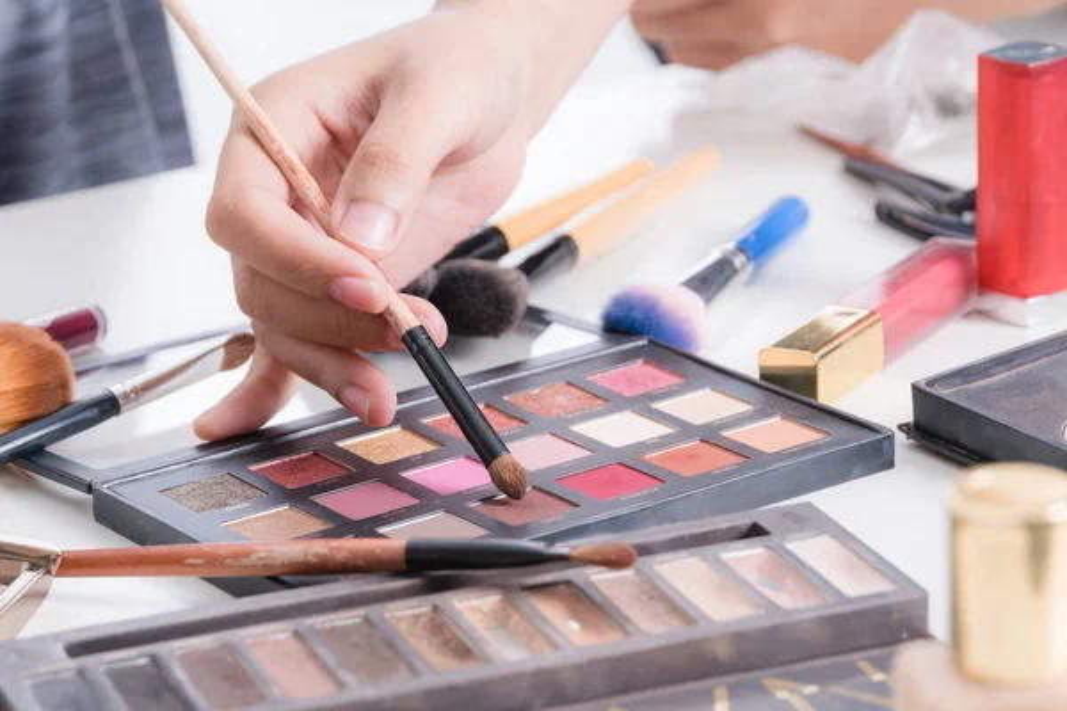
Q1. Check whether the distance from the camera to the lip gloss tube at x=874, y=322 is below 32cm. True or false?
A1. False.

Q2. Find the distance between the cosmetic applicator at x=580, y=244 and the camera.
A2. 80.9cm.

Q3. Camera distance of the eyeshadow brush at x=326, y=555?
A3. 58.5cm.

